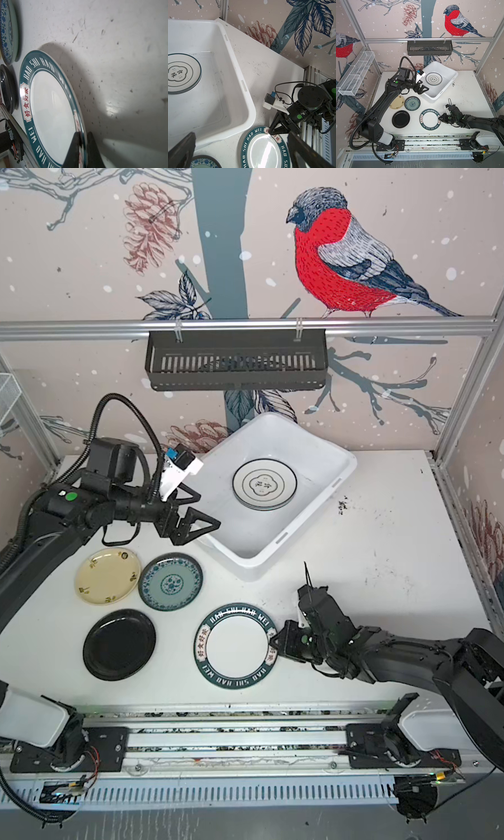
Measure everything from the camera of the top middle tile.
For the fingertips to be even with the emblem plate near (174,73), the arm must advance 30.0 cm.
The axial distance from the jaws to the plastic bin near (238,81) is 19.8 cm.
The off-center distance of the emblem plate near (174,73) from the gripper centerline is 26.5 cm left.
